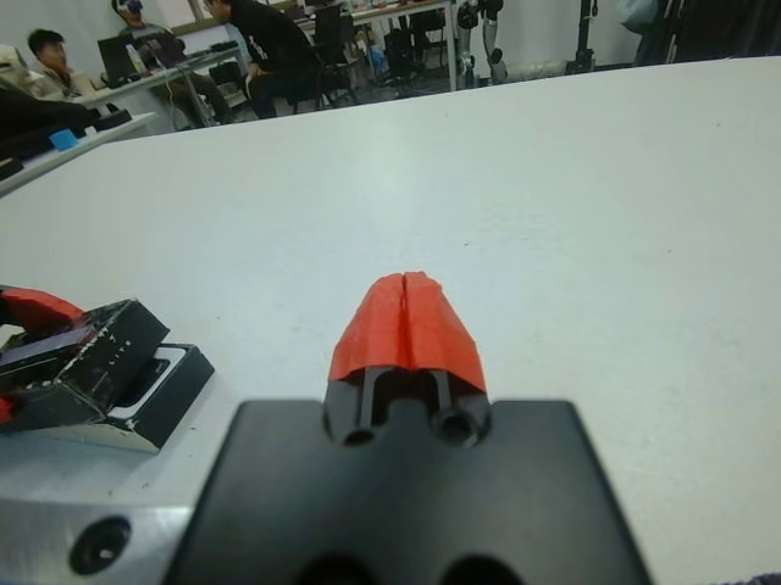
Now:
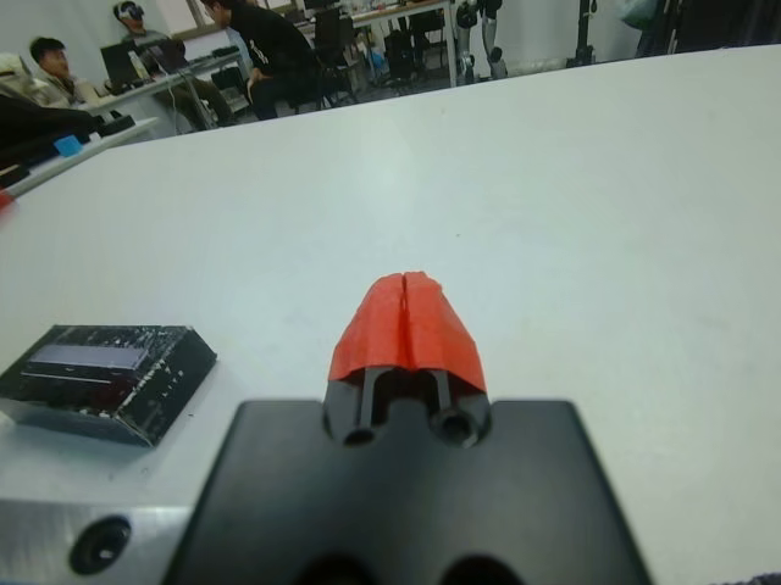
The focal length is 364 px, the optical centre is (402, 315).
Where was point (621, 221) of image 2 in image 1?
[626, 232]
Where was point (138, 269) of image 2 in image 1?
[134, 270]
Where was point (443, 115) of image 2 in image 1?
[445, 117]
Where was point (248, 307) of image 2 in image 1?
[247, 313]
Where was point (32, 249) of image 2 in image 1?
[25, 246]
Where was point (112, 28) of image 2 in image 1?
[110, 21]
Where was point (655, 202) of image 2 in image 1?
[660, 214]
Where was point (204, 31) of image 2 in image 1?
[203, 25]
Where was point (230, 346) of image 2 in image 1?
[228, 354]
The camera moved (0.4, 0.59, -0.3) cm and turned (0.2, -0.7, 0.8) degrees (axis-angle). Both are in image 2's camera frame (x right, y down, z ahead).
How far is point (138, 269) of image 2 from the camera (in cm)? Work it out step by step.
In image 1: (134, 270)
Lens distortion: small
Without the rotation = (134, 270) rotated by (-0.2, 0.7, -0.8) degrees = (140, 275)
Parallax in y = 275 − 269 = 6 px, too small to triangulate
Depth by eye ≈ 32.1 cm
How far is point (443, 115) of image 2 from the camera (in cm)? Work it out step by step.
In image 1: (445, 117)
Lens distortion: small
Without the rotation = (445, 117) rotated by (-0.2, 0.7, -0.8) degrees = (447, 118)
Parallax in x = 447 − 443 = 4 px, too small to triangulate
Depth by eye ≈ 51.9 cm
